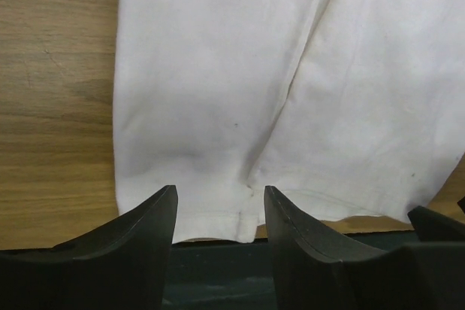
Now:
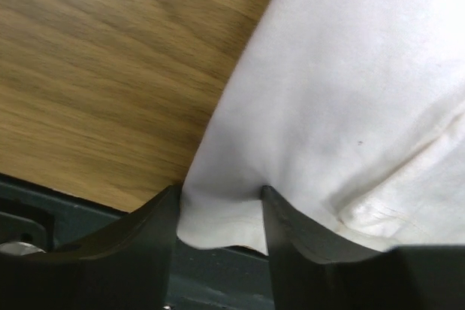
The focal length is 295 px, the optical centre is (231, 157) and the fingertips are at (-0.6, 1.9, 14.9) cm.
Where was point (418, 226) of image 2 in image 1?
[319, 174]
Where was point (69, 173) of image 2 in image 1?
[60, 230]
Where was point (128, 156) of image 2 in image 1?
[98, 202]
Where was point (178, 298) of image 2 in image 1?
[186, 303]
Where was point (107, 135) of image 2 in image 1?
[77, 192]
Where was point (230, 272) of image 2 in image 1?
[218, 265]
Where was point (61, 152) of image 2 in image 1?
[48, 216]
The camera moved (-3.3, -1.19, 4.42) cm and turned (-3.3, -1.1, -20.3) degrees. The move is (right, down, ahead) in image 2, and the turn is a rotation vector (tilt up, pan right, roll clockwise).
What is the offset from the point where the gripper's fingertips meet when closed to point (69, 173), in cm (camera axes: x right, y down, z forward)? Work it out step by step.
Match in image 1: (60, 230)
Lens distortion: small
Without the rotation = (60, 230) rotated by (3.3, 1.1, 20.3) degrees = (57, 150)
Shift in y = 150 - 173 = -23 px
Pixels from centre = 150 - 157 = -7 px
Depth = (focal length * move down - pixels from centre * move ahead) / shift = (295 * (-1.19) - (-7) * 4.42) / (-23) = (-351.05 - (-30.94)) / (-23) = -320.11 / (-23) = 13.9 cm
Right of the camera = (x - centre x) * depth / focal length = (69 - 231) * 13.9 / 295 = -7.6 cm
Down from the camera = (y - centre y) * depth / focal length = (173 - 157) * 13.9 / 295 = 0.8 cm
Offset = (right, down, depth) - fingertips = (-7.6, 0.8, 13.9) - (-0.6, 1.9, 14.9) = (-7.0, -1.1, -1.0) cm
If I closed now, would that point be between the fingertips? no
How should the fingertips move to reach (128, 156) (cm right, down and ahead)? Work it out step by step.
Match in image 1: (98, 202)
Lens distortion: small
Without the rotation = (98, 202) rotated by (3.3, 1.1, 20.3) degrees = (101, 138)
Shift in x = 101 - 128 = -27 px
Pixels from centre = 101 - 231 = -130 px
Depth = (focal length * move right - pixels from centre * move ahead) / shift = (295 * (-3.3) - (-130) * 4.42) / (-27) = (-973.5 - (-574.6)) / (-27) = -398.9 / (-27) = 14.8 cm
Right of the camera = (x - centre x) * depth / focal length = (128 - 231) * 14.8 / 295 = -5.2 cm
Down from the camera = (y - centre y) * depth / focal length = (156 - 157) * 14.8 / 295 = -0.1 cm
Offset = (right, down, depth) - fingertips = (-5.2, -0.1, 14.8) - (-0.6, 1.9, 14.9) = (-4.6, -2.0, -0.1) cm
If I closed now, would that point be between the fingertips? maybe
